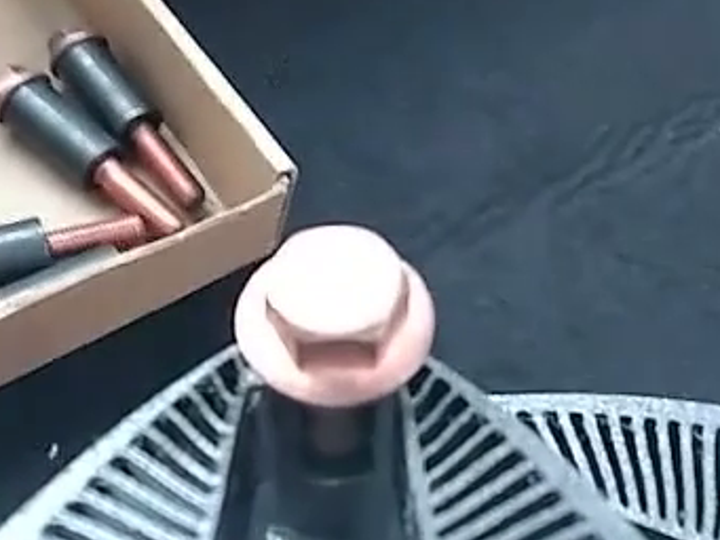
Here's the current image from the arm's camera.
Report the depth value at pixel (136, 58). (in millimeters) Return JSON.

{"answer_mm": 312}

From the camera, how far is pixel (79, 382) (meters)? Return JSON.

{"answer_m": 0.261}

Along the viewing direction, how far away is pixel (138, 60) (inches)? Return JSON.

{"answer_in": 12.3}

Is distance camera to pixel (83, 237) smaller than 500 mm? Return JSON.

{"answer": true}

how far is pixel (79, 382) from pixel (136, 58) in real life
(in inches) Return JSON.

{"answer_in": 4.4}

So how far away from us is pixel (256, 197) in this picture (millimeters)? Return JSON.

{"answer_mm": 289}

